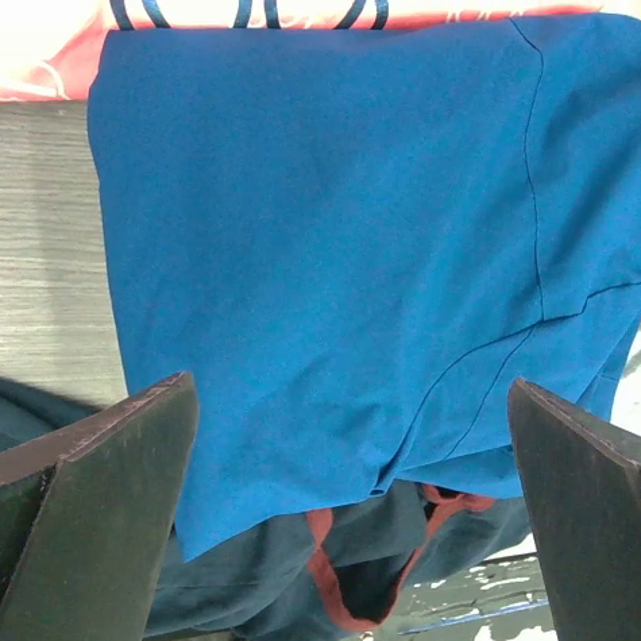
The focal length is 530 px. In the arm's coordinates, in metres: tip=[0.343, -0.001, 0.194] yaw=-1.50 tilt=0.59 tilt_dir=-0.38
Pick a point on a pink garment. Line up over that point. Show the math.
Pink garment: at (8, 68)
Spot straight below the gripper: (301, 304)
Offset right in the picture ≈ -0.112 m
Offset up in the picture ≈ 0.092 m
Picture right, in the arm's axes = (cos(yaw), sin(yaw)) = (cos(-1.50), sin(-1.50)) = (0.071, -0.997)
Picture up, in the arm's axes = (-sin(yaw), cos(yaw)) = (0.997, 0.071)
Move = offset right · picture right + offset up · picture up = -0.112 · (0.071, -0.997) + 0.092 · (0.997, 0.071) = (0.084, 0.118) m
Target = tip + move = (0.343, -0.001) + (0.084, 0.118) = (0.427, 0.117) m
Length of the move = √(0.084² + 0.118²) = 0.145 m
Lined up before the move (within 0.02 m)? 0.145 ≥ 0.02, so no
